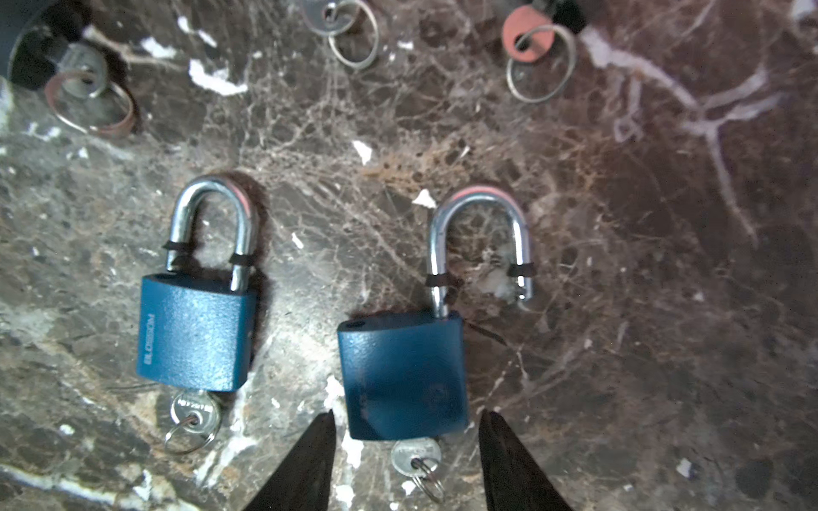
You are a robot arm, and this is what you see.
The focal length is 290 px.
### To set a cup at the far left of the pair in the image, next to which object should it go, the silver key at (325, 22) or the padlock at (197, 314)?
the padlock

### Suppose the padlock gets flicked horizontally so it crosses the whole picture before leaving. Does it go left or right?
right

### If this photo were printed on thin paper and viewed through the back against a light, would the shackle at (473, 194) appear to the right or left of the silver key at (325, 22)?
left

